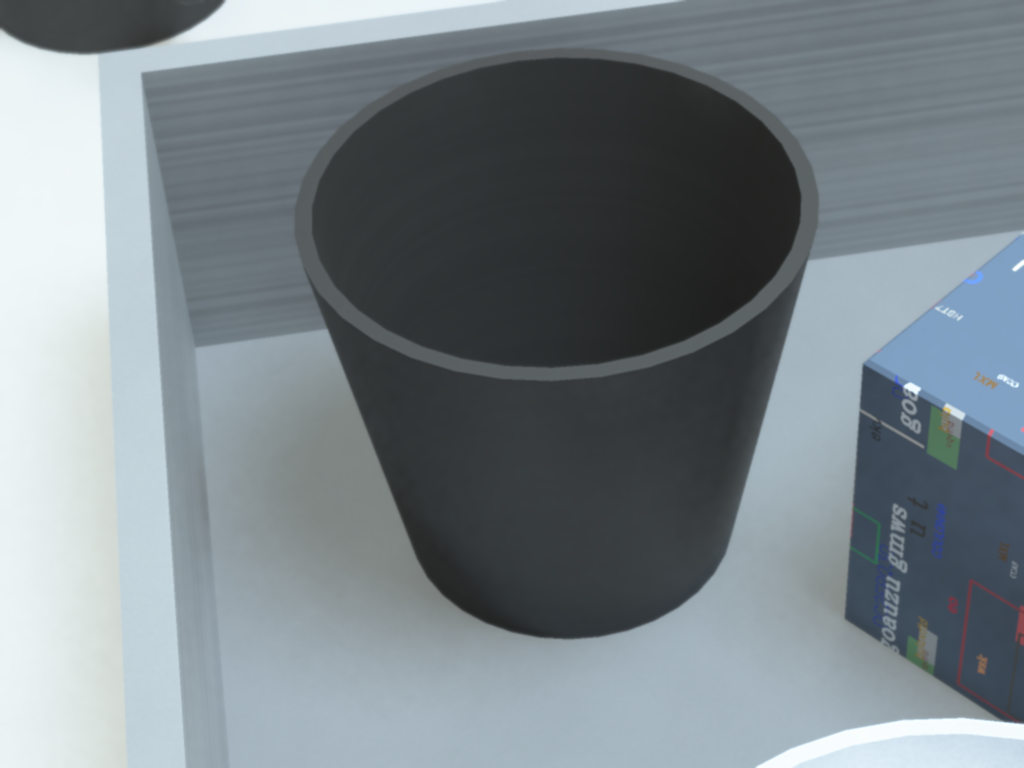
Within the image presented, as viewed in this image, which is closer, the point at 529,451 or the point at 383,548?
the point at 529,451

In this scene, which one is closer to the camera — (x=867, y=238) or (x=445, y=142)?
(x=445, y=142)

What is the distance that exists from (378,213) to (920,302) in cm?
13.1

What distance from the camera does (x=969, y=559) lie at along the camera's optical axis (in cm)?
39.2

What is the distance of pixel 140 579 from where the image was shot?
34.9 cm

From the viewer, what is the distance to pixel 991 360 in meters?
0.383

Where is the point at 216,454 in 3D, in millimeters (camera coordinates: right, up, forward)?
(-60, -14, 471)

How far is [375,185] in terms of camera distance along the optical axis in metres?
0.425

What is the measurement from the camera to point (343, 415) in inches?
18.79

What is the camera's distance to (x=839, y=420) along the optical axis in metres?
0.469

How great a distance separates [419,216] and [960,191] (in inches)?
5.13

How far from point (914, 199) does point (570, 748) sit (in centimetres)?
15.5

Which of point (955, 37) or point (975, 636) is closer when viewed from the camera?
point (975, 636)

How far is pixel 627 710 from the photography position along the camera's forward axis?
0.417m

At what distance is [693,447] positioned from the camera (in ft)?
1.287

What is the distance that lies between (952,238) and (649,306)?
0.293 ft

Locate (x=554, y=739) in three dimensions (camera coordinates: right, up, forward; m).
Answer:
(0.008, -0.064, 0.413)

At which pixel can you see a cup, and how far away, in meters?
(555, 271), 0.455 meters
